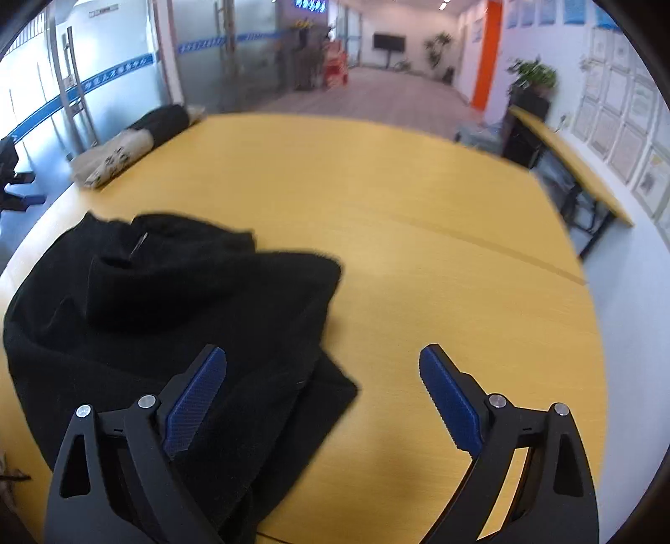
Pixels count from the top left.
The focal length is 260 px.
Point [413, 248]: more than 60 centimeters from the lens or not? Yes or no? No.
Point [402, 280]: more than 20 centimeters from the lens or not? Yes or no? Yes.
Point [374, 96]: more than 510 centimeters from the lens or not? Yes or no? No.
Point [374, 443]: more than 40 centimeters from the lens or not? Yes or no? No.
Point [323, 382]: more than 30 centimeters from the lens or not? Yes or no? No.
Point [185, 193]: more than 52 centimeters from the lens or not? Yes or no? No.
